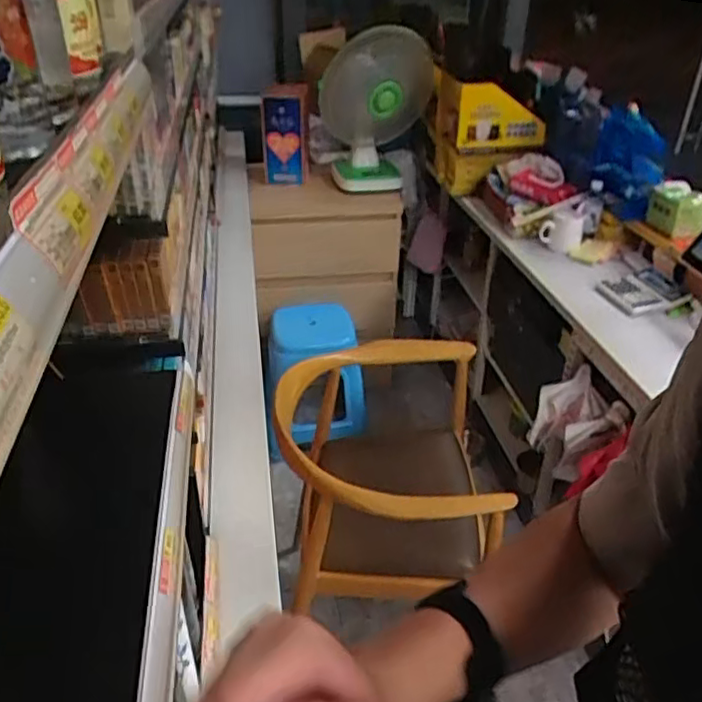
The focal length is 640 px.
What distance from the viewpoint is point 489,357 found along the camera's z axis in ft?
6.460

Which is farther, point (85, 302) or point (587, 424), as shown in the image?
point (587, 424)

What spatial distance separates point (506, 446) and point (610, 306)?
0.764 m

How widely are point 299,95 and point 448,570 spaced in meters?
1.182

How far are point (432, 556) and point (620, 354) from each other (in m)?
0.578

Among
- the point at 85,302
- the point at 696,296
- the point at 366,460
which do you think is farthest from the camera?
the point at 366,460

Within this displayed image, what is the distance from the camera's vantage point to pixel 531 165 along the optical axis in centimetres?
164.6

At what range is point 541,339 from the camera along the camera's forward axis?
5.733 ft

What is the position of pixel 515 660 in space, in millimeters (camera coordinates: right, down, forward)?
(112, 210, 432)

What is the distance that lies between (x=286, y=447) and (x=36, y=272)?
3.481ft

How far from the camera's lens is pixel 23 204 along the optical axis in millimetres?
248

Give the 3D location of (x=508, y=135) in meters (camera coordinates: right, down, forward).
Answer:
(0.412, -0.563, 1.663)

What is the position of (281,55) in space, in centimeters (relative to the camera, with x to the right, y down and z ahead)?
(-16.4, -69.6, 149.8)

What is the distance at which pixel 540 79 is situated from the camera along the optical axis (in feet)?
5.483

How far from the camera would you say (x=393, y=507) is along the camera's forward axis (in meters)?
1.129

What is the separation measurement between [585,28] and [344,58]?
1399 mm

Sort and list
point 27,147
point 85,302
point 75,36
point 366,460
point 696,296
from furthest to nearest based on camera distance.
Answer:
point 366,460, point 696,296, point 85,302, point 75,36, point 27,147

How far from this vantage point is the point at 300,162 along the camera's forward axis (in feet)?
5.817

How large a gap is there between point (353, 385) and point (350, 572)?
478mm

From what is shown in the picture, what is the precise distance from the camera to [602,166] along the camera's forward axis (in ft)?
5.014

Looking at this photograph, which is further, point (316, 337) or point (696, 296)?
point (316, 337)

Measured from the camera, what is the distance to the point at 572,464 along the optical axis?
1.399 m
